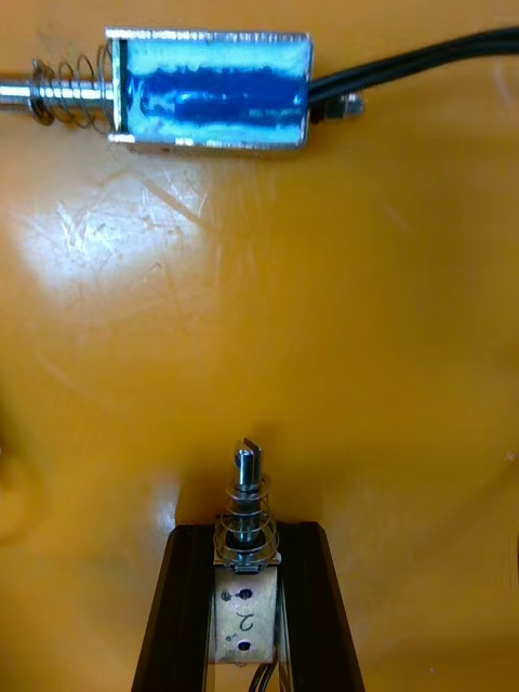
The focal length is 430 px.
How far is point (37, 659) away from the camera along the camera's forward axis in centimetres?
11.9

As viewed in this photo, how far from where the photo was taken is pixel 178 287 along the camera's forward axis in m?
0.09

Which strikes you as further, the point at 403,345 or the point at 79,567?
the point at 79,567

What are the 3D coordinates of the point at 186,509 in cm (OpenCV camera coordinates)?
(-1.5, 4.2, 10.1)

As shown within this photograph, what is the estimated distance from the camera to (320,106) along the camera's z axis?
6.4 cm

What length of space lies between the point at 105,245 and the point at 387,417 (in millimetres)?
69

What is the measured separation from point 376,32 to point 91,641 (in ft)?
0.52

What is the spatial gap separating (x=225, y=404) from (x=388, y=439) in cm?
3.7

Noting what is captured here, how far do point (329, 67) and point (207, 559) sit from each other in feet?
0.32

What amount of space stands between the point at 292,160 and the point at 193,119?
0.83 inches

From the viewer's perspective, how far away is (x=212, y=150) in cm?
7.7

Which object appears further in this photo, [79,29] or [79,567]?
[79,567]

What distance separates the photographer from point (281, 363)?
8.9 centimetres

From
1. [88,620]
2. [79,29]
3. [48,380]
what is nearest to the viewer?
[79,29]

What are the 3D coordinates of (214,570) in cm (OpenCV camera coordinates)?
(-0.7, 4.9, 8.7)

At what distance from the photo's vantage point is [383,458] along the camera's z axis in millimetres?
95

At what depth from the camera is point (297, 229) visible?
3.19 inches

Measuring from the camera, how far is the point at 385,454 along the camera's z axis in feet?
0.31

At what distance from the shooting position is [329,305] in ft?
0.28

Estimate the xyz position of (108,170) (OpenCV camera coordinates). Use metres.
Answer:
(-0.026, -0.031, 0.079)

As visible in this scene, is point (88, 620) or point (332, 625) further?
point (88, 620)

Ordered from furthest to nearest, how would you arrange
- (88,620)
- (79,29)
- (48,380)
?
1. (88,620)
2. (48,380)
3. (79,29)
